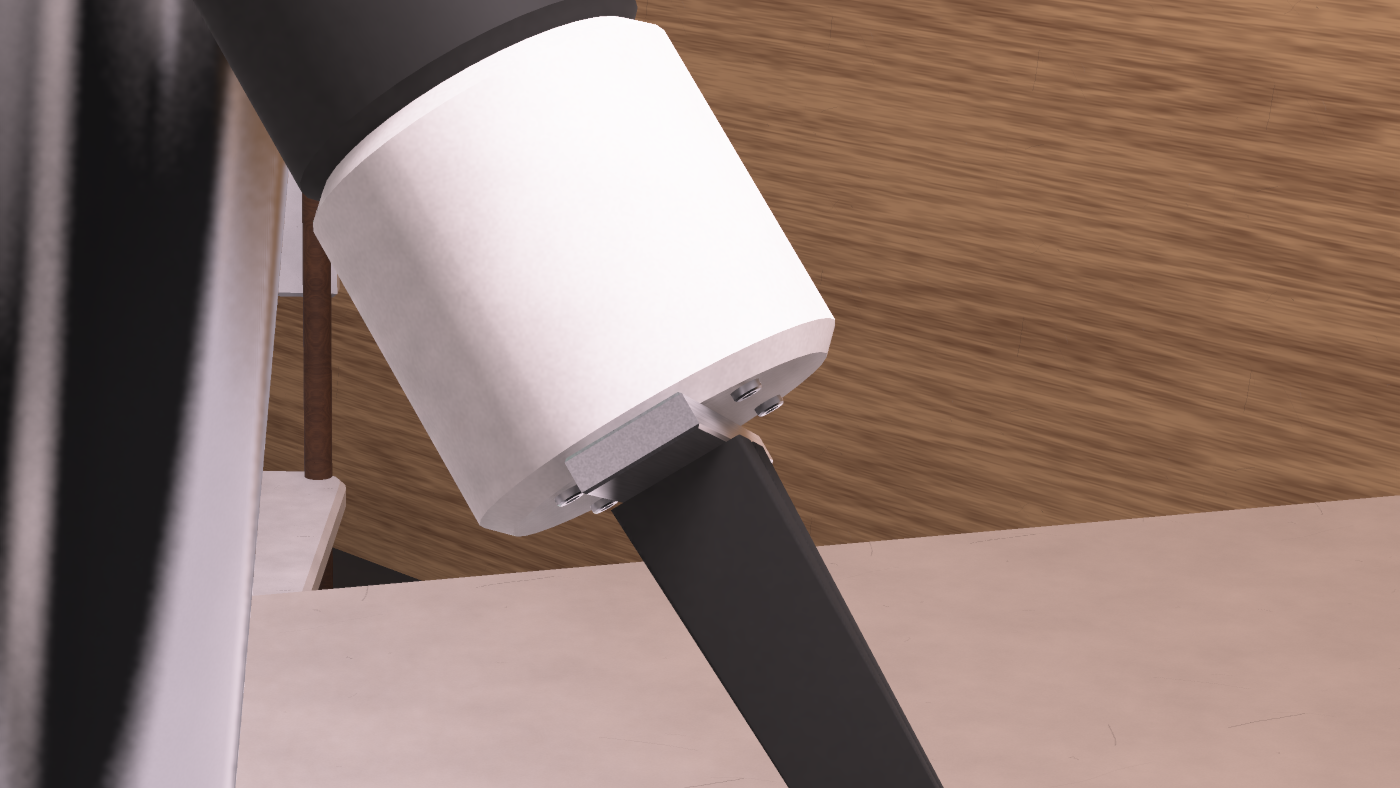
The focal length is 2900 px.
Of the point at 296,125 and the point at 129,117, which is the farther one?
the point at 129,117

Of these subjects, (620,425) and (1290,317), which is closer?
(620,425)

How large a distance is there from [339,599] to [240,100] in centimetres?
91.9

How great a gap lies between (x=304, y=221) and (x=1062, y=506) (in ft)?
3.01

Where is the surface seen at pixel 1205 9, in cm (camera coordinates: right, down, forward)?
(51.7, -39.3, 296.3)

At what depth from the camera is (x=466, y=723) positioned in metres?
1.33

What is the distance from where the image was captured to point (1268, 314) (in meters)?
2.97

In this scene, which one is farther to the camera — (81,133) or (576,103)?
(81,133)

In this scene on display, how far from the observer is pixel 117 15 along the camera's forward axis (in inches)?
22.41

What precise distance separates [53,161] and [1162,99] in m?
2.53

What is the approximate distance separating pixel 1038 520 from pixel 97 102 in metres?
2.71

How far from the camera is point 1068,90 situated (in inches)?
122.08

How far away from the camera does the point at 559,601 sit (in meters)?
1.50

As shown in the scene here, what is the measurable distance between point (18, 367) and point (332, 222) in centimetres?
16.4

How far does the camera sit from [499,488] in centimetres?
44.5

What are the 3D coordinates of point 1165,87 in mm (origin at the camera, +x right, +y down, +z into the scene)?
(484, -319, 3013)

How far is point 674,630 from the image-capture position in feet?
4.79

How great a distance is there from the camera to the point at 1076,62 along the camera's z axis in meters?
3.09

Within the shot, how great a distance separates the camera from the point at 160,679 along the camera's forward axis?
2.082ft

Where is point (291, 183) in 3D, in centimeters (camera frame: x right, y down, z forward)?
(-39.9, -20.6, 283.2)

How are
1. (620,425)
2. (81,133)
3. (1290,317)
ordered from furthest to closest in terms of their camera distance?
(1290,317)
(81,133)
(620,425)

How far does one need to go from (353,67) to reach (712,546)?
92 mm

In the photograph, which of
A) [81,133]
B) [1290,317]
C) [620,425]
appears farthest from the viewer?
[1290,317]
